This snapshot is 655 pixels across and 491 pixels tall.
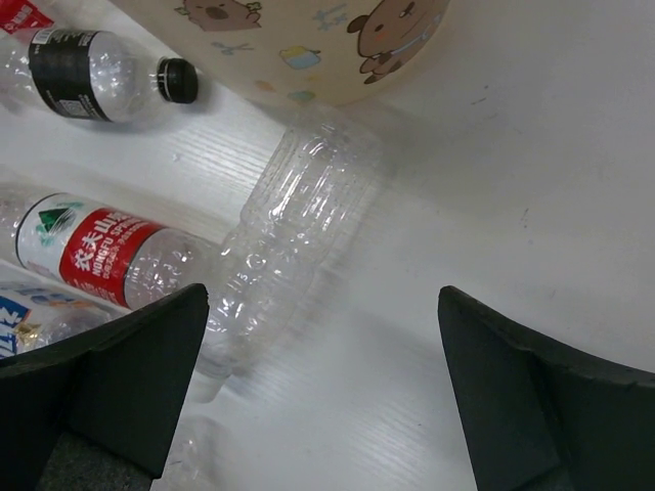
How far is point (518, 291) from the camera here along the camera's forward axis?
0.269 meters

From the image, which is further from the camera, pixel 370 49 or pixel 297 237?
pixel 297 237

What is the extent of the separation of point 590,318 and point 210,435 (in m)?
0.284

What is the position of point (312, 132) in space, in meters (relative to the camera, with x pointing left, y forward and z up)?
(0.017, 0.292, 0.080)

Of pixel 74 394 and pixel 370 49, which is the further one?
pixel 370 49

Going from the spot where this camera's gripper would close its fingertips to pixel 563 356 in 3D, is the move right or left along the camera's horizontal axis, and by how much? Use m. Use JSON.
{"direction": "right", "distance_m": 0.053}

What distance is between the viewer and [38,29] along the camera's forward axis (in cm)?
28.6

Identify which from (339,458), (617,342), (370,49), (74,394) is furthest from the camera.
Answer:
(339,458)

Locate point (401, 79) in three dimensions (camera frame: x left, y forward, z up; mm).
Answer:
(-47, 286, 117)

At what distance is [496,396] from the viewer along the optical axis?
95 mm

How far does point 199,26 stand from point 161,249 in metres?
0.150

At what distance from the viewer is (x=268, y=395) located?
299mm

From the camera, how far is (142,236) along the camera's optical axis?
26.5 cm

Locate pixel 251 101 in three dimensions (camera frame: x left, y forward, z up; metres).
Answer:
(0.065, 0.307, 0.108)

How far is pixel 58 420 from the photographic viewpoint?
72 mm

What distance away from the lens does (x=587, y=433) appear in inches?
2.37

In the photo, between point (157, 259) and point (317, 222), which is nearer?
point (157, 259)

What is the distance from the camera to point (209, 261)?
0.284 meters

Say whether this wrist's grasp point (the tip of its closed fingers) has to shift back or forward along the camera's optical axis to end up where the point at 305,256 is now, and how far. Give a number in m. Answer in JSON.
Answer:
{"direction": "forward", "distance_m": 0.146}

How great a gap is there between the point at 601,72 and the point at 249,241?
0.881ft

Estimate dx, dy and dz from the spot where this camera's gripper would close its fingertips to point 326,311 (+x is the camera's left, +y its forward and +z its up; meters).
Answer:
(0.001, 0.143, -0.031)

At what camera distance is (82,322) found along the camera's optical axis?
0.281 m

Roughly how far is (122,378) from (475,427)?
0.091 m

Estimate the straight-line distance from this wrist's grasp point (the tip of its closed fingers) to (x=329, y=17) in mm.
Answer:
114

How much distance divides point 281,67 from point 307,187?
0.106 metres

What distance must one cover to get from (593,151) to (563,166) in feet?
0.067

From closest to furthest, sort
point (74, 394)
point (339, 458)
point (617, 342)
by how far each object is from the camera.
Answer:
point (74, 394) → point (617, 342) → point (339, 458)
